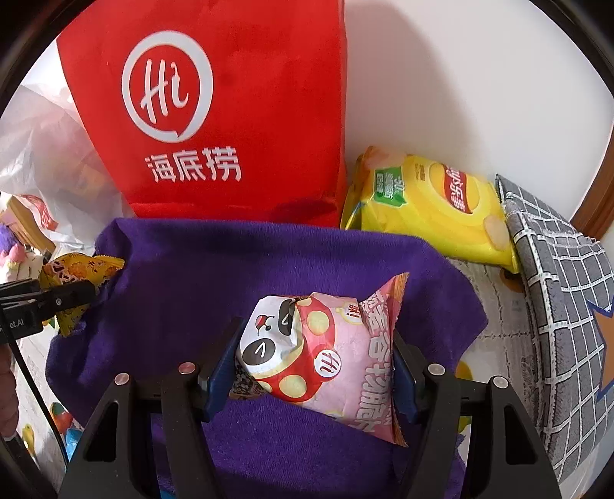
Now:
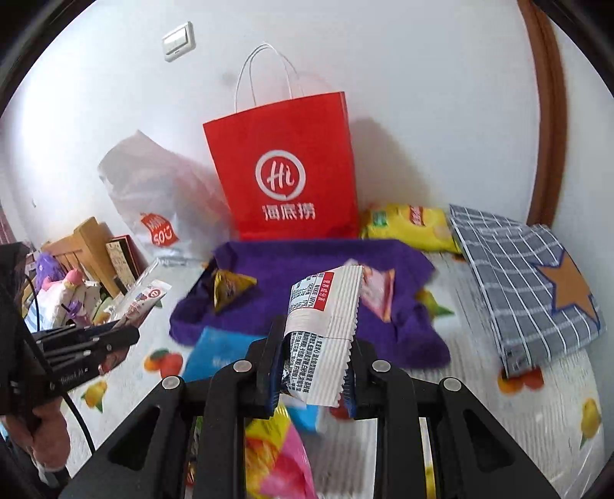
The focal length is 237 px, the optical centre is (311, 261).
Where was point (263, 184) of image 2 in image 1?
[135, 110]
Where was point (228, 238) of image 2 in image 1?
[121, 214]
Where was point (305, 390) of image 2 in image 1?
moved
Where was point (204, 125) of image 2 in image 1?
out of view
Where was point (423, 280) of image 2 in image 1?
[464, 348]
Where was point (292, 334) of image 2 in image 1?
moved
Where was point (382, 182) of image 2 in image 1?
[394, 113]
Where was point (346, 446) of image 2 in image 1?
out of view
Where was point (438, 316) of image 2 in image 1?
hidden
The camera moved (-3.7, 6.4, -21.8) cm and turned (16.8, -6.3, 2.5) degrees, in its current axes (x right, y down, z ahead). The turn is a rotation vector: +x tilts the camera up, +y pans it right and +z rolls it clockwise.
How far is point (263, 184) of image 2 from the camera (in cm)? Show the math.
Match in image 1: (135, 110)
Lens distortion: too large to triangulate
Depth ≈ 36.8 cm
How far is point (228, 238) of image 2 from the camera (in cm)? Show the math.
Match in image 1: (121, 214)
Lens distortion: too large to triangulate
Depth ≈ 46.6 cm
